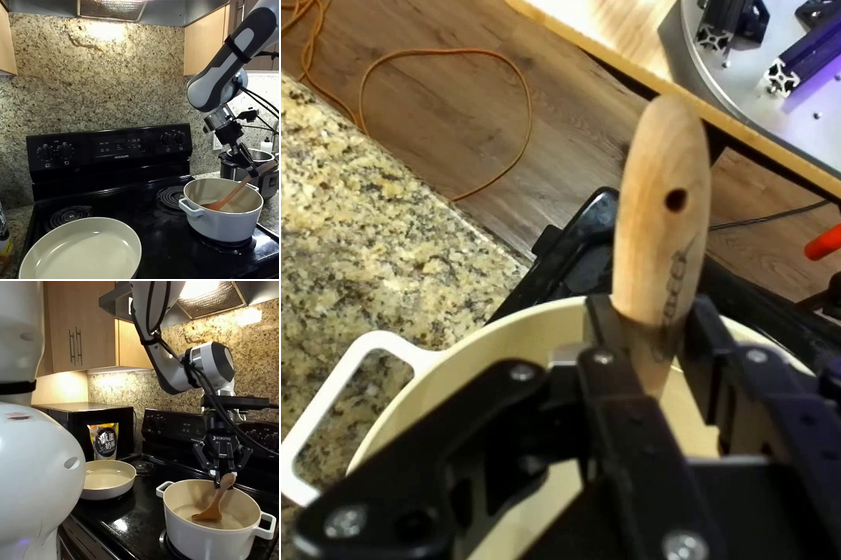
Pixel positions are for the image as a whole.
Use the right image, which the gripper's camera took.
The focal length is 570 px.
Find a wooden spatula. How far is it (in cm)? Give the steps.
Location: (661, 211)
Edge pixels: (613, 239), (705, 251)
Apparent size = sqrt((705 - 613)^2 + (251 - 239)^2) = 93 px
Real size: about 2.3 cm
Depth = focal length * real size / apparent size = 570 * 2.3 / 93 = 14.1 cm
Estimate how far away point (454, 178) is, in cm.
137.5
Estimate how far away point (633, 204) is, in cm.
14.1
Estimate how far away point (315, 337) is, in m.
0.415
